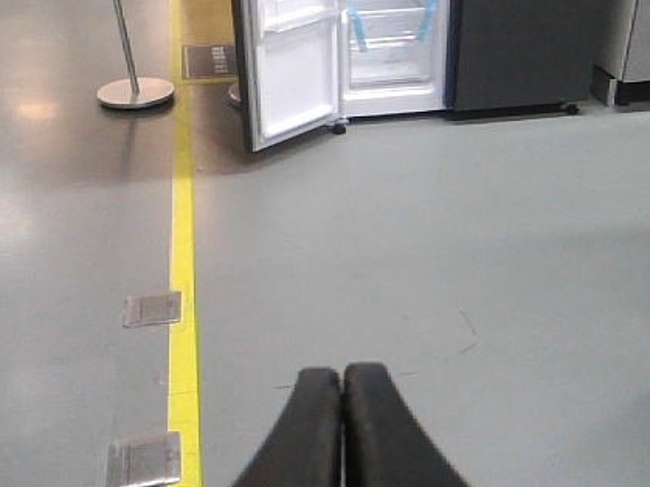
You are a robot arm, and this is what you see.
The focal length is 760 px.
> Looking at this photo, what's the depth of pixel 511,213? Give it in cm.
196.4 cm.
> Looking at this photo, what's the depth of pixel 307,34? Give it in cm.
219.3 cm.
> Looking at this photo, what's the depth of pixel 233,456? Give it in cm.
129.1 cm.
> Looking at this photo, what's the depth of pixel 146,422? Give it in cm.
137.0 cm.
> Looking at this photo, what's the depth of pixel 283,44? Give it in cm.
214.0 cm.
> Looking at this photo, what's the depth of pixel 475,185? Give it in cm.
210.9 cm.
